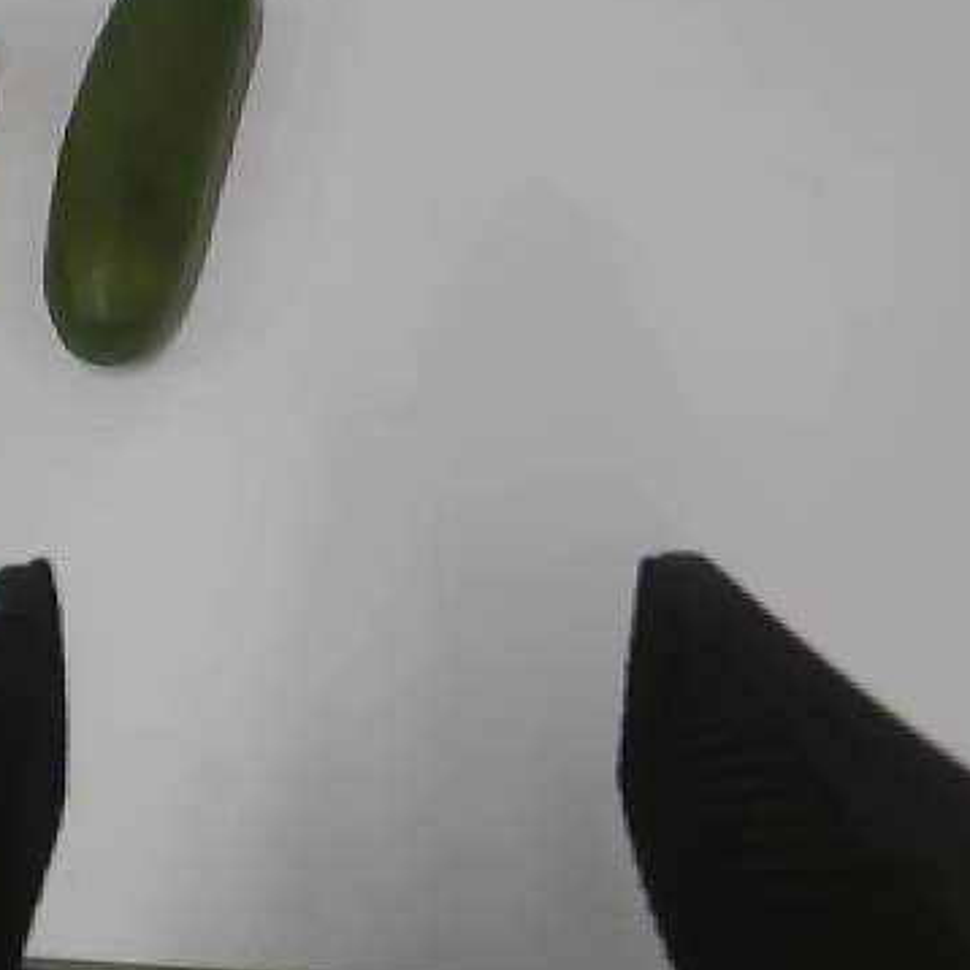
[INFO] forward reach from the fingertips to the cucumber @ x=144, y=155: 301 mm
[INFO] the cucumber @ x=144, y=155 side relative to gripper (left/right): left
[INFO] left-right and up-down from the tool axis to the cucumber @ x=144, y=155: 56 mm to the left, 37 mm down
